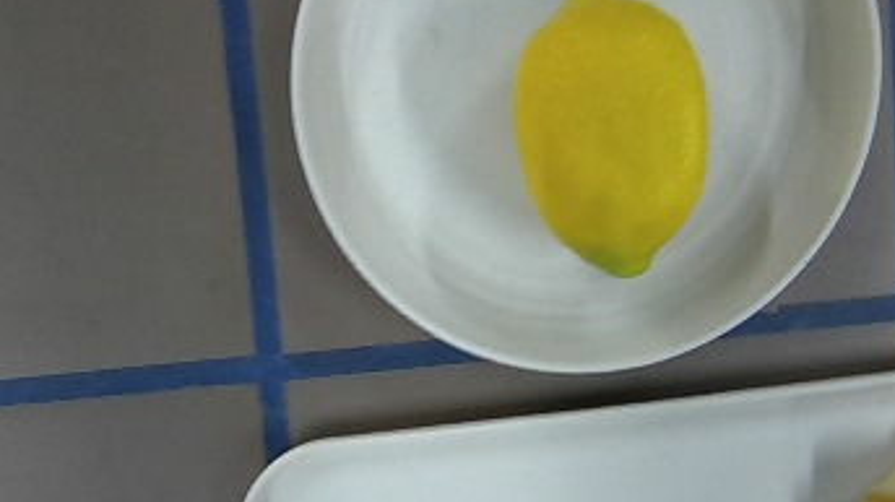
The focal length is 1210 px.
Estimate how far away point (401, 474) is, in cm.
44.6
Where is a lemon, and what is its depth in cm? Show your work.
Pixel: (612, 94)
Opposite edges: (516, 130), (706, 130)
Size in pixels = 706 - 516 = 190 px
Actual size ~ 6.0 cm
Depth = focal length * actual size / size in pixels = 1210 * 6.0 / 190 = 38.2 cm
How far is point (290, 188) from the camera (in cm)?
43.1
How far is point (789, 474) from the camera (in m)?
0.452
